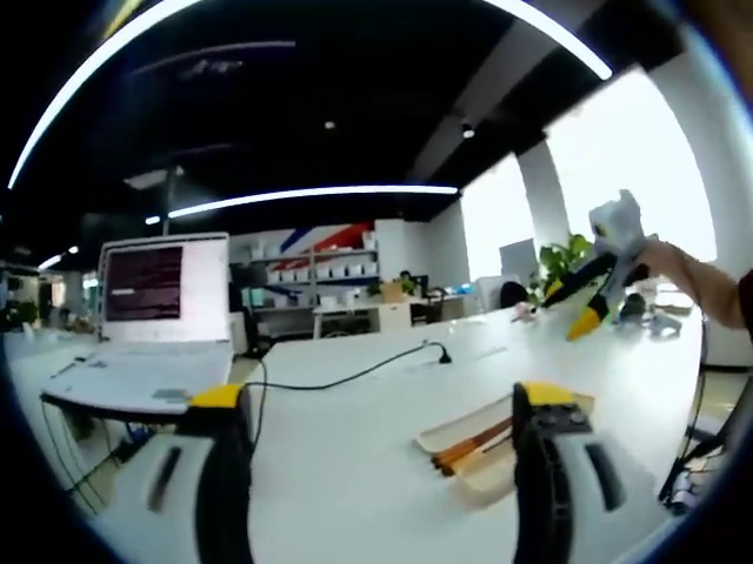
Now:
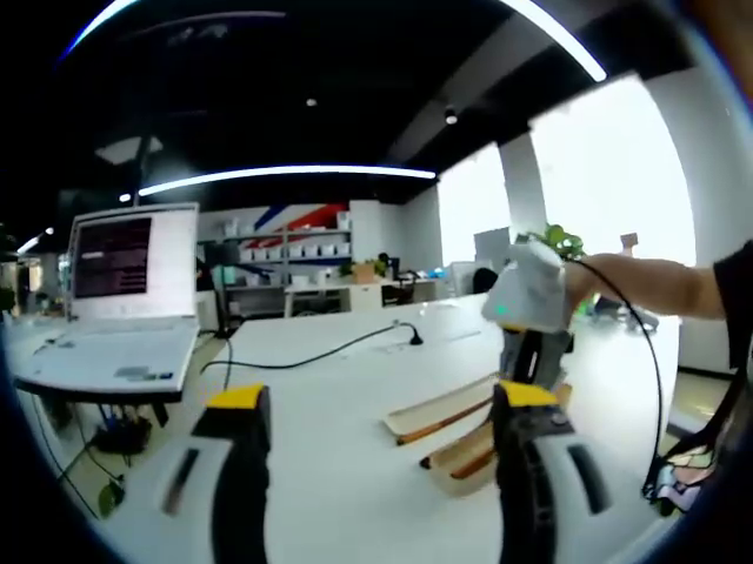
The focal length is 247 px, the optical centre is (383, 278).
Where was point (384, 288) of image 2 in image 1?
[412, 306]
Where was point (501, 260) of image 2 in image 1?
[527, 273]
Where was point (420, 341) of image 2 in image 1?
[449, 359]
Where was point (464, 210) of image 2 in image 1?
[488, 224]
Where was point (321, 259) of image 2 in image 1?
[349, 279]
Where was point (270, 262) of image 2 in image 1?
[297, 283]
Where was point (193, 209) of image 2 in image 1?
[224, 239]
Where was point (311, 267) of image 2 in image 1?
[339, 287]
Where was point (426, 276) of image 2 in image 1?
[454, 293]
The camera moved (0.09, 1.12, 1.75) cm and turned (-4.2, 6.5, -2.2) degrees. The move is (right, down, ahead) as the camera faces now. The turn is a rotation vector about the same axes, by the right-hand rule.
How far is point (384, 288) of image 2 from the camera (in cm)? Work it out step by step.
Same point in image 1: (412, 306)
Lens distortion: small
Corrected for the turn = (412, 306) rotated by (4.2, -6.5, 2.2) degrees = (383, 288)
Parallax in x = 383 - 384 = -1 px, too small to triangulate
Estimated depth ≈ 357.0 cm
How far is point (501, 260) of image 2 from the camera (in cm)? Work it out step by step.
Same point in image 1: (527, 273)
Lens distortion: too large to triangulate
Estimated depth ≈ 274.6 cm
